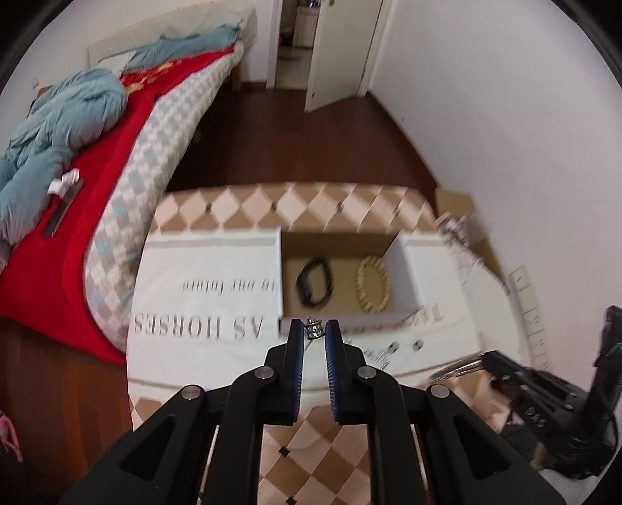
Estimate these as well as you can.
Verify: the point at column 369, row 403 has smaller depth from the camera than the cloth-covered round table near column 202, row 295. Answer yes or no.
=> Yes.
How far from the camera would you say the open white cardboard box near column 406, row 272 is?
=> Somewhere near 0.315 metres.
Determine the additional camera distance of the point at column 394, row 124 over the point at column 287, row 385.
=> That's about 1.446 metres.
